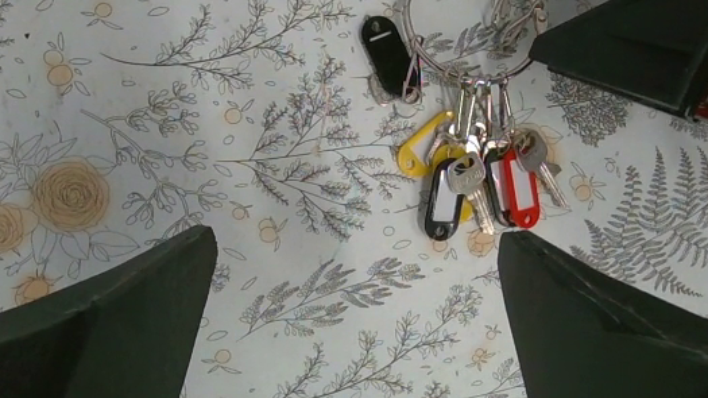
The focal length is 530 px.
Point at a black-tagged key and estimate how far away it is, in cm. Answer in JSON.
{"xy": [380, 35], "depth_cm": 30.2}
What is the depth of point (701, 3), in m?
0.227
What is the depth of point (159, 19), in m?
0.288
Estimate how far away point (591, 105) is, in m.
0.327
